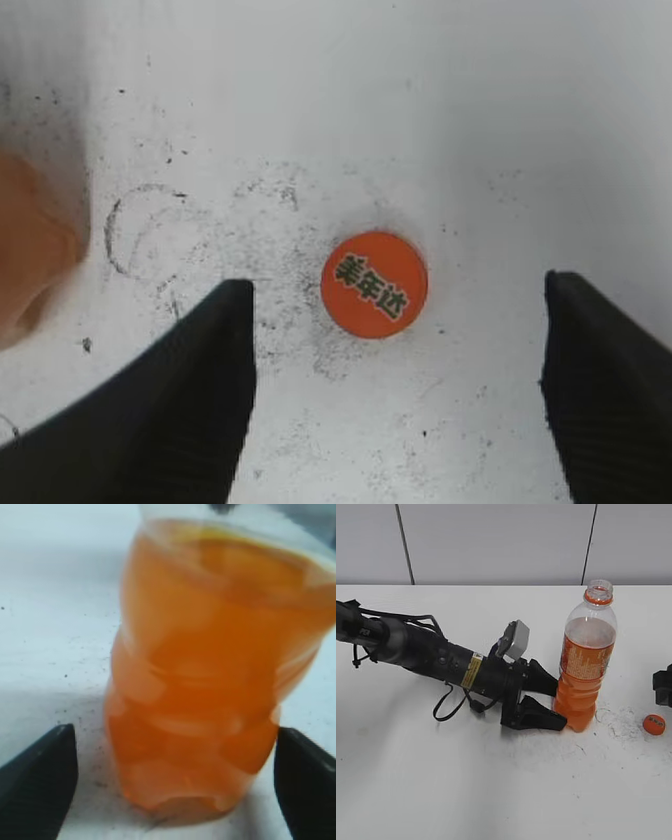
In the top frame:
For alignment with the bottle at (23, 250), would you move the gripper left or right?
left
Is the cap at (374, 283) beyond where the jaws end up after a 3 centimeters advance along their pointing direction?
yes
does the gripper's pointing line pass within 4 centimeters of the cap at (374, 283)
yes
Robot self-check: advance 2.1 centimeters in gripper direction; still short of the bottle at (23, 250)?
yes
